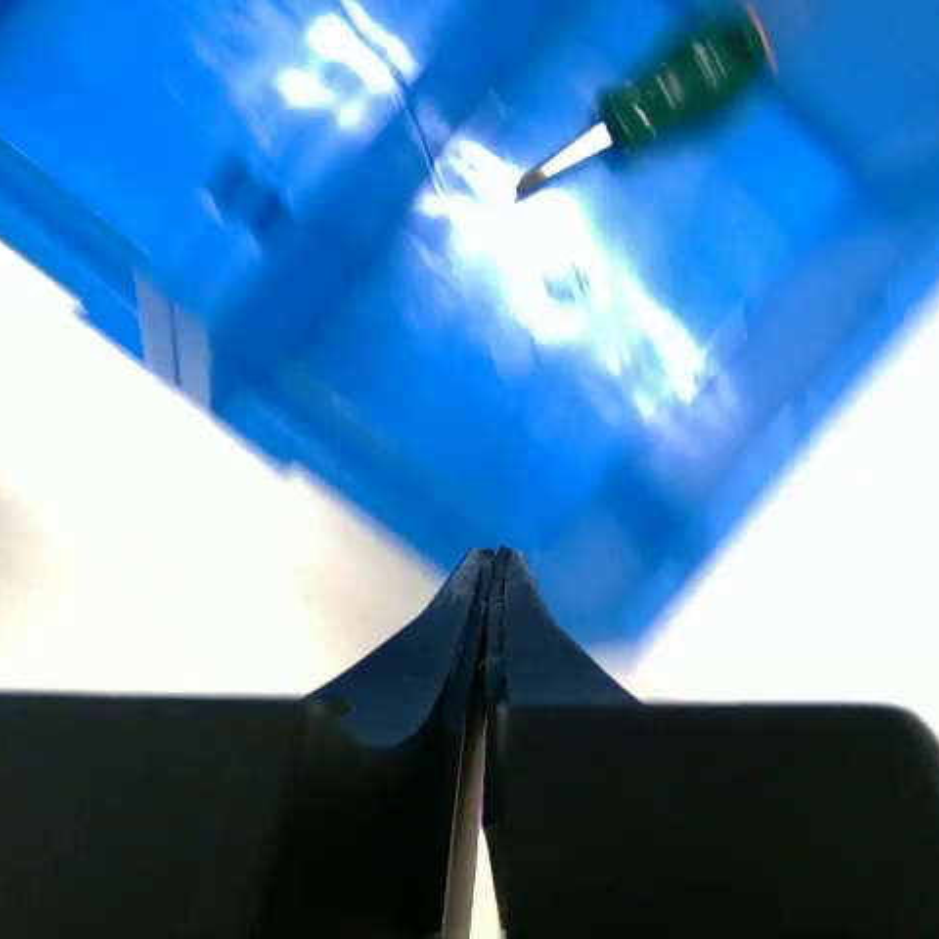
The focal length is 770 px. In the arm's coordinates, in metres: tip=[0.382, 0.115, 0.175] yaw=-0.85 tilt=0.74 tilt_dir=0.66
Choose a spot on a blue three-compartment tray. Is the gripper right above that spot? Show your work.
Blue three-compartment tray: at (574, 372)
Where the gripper would land: (490, 462)
Gap right in the picture ≈ 0.032 m
Gap up in the picture ≈ 0.037 m
Picture right, in the arm's axes = (cos(yaw), sin(yaw)) = (cos(-0.85), sin(-0.85)) = (0.660, -0.751)
Picture up, in the arm's axes = (-sin(yaw), cos(yaw)) = (0.751, 0.660)
Move = gap right × picture right + gap up × picture up = 0.032 × (0.660, -0.751) + 0.037 × (0.751, 0.660) = (0.049, 0.000) m
Goal = tip + move = (0.382, 0.115) + (0.049, 0.000) = (0.431, 0.115) m
Distance to move = √(0.049² + 0.000²) = 0.049 m
Lined up (within 0.02 m)? 0.049 ≥ 0.02, so no
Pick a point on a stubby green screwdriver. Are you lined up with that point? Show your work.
Stubby green screwdriver: at (716, 63)
Where the gripper would land: (490, 462)
Gap right in the picture ≈ 0.080 m
Gap up in the picture ≈ 0.149 m
Picture right, in the arm's axes = (cos(yaw), sin(yaw)) = (cos(-0.85), sin(-0.85)) = (0.660, -0.751)
Picture up, in the arm's axes = (-sin(yaw), cos(yaw)) = (0.751, 0.660)
Move = gap right × picture right + gap up × picture up = 0.080 × (0.660, -0.751) + 0.149 × (0.751, 0.660) = (0.165, 0.038) m
Goal = tip + move = (0.382, 0.115) + (0.165, 0.038) = (0.547, 0.153) m
Distance to move = √(0.165² + 0.038²) = 0.169 m
Lined up (within 0.02 m)? 0.169 ≥ 0.02, so no
